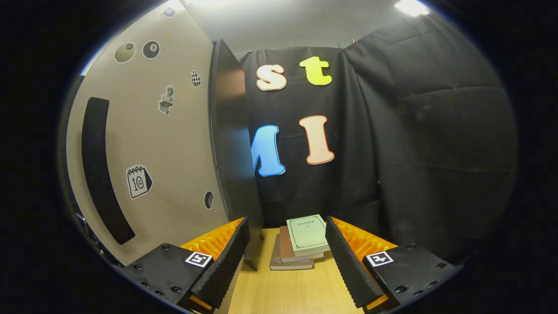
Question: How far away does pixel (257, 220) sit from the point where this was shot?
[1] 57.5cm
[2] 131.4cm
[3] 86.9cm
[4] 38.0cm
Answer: 1

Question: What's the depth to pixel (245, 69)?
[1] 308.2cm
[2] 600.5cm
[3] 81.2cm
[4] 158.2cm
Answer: 3

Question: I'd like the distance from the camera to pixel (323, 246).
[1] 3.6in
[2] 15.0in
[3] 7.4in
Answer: 2

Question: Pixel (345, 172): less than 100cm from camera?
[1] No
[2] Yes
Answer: 2

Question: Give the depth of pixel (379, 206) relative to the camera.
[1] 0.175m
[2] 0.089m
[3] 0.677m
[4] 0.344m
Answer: 3

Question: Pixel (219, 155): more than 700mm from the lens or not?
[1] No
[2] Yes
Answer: 1

